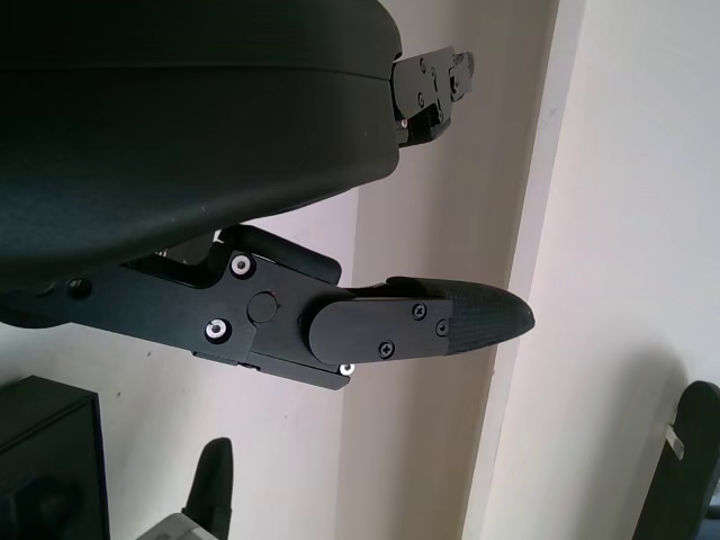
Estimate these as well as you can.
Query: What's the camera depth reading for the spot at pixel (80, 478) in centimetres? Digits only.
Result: 14.6
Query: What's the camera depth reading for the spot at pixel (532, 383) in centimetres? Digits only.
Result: 43.1
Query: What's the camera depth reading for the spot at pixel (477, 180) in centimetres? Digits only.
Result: 37.1
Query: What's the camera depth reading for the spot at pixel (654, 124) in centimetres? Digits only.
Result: 36.2
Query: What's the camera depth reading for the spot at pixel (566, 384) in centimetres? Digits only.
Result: 43.2
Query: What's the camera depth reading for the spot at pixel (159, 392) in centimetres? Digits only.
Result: 21.1
